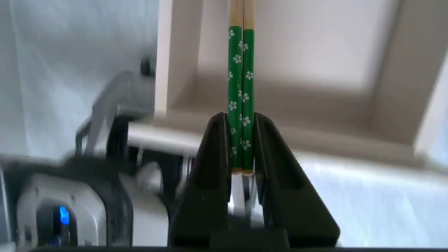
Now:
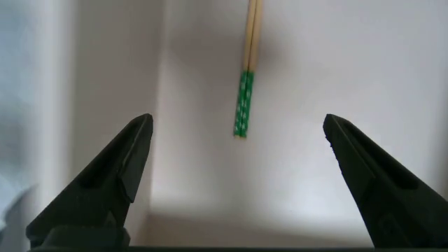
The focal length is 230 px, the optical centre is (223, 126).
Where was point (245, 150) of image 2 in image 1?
[260, 32]
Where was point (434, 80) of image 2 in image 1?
out of view
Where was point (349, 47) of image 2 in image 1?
out of view
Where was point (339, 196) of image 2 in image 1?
[319, 62]
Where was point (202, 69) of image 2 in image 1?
out of view
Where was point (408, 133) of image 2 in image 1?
[367, 16]
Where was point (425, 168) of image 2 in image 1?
[377, 40]
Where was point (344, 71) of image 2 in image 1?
out of view
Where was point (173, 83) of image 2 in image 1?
out of view
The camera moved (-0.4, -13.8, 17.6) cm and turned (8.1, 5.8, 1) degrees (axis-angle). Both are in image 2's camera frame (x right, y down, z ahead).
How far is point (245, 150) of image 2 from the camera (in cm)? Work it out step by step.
Same point in image 1: (260, 32)
Lens distortion: small
Corrected for the turn = (260, 32) rotated by (-8.1, -5.8, -1) degrees = (234, 68)
Shift in y = 68 - 150 = -82 px
Pixels from centre = 68 - 126 = -58 px
Depth = (focal length * move down - pixels from centre * move ahead) / shift = (230 * (-13.8) - (-58) * 17.6) / (-82) = (-3174 - (-1020.8)) / (-82) = -2153.2 / (-82) = 26.3 cm
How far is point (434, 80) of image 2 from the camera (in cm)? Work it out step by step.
Same point in image 1: out of view, so can't triangulate
Depth by eye ~ 23.7 cm
